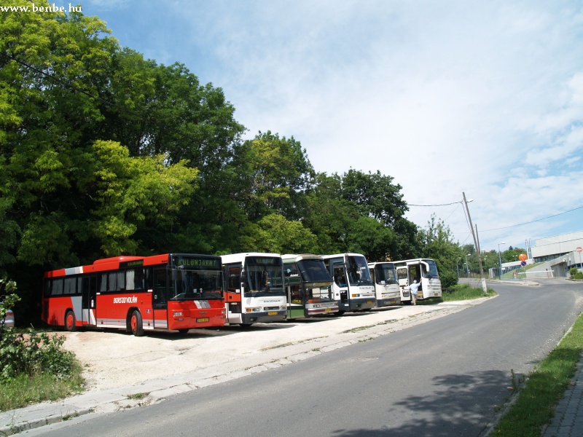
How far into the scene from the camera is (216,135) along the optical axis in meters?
32.2

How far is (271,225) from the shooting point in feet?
121

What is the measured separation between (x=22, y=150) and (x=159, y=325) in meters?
11.2

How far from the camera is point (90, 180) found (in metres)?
23.6

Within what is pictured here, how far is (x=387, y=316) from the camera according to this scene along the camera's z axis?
23750mm

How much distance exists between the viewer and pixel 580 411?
5.95m

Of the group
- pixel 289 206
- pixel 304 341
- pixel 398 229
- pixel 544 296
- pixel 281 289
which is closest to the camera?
pixel 304 341

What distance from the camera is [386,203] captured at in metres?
52.3

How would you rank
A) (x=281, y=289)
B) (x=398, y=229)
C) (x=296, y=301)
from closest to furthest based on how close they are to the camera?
(x=281, y=289) → (x=296, y=301) → (x=398, y=229)

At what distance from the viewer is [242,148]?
113 feet

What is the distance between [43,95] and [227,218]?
14.9 metres

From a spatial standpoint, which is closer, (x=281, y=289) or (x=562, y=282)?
(x=281, y=289)

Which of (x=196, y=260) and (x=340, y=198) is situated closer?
(x=196, y=260)

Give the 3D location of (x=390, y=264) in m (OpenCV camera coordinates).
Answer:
(6.28, 2.94, 30.28)

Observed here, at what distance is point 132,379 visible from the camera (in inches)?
423

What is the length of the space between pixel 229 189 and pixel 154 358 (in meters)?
22.3

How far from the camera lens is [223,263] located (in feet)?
66.3

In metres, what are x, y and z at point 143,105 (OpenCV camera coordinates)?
(-8.95, -6.83, 28.88)

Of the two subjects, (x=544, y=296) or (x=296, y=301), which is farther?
(x=544, y=296)

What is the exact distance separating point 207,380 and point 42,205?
17591 mm

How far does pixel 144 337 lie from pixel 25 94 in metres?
12.8

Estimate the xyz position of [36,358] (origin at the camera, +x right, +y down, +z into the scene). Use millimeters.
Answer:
(-5400, 2974, 10094)

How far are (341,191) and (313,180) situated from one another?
6.04 metres
